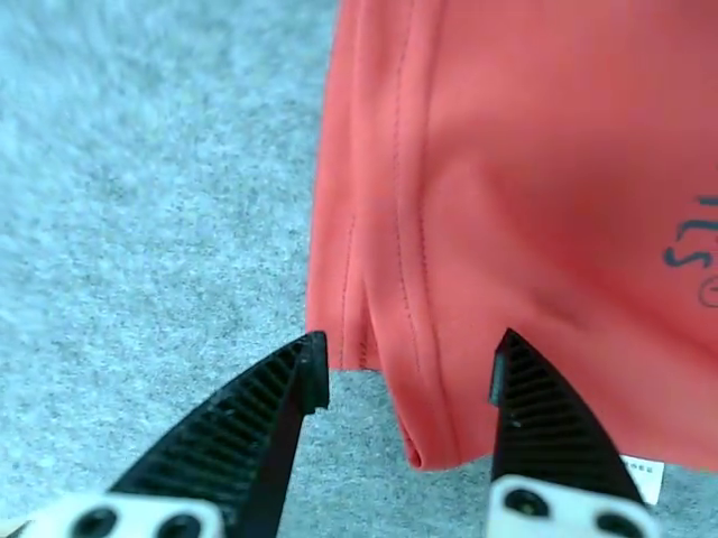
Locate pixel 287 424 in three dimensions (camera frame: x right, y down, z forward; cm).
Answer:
(-1.2, 3.3, 10.6)

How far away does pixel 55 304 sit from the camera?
161 millimetres

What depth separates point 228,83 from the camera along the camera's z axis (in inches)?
4.65

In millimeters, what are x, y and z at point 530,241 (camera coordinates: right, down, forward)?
(45, -5, 124)

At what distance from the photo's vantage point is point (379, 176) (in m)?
0.12

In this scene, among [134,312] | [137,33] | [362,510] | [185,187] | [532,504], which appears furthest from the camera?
[362,510]

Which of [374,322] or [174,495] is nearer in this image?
[174,495]

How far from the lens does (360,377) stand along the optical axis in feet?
0.55

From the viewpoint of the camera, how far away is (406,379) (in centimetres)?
14.6

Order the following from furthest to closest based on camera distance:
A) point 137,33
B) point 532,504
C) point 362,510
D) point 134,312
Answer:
point 362,510 → point 134,312 → point 137,33 → point 532,504

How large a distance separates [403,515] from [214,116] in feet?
0.56

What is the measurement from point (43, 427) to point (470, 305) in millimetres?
169

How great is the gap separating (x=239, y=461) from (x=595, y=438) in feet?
0.20

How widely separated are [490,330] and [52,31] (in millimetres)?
128

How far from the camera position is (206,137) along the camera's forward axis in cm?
12.6

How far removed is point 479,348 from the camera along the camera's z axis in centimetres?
14.0

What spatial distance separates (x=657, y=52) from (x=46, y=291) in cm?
17.5

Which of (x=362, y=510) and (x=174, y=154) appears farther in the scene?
(x=362, y=510)

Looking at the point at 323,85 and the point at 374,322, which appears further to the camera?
the point at 374,322

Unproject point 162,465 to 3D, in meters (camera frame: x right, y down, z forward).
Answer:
(-0.031, 0.034, 0.085)

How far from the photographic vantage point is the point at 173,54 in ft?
0.38

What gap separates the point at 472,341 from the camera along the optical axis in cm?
13.9
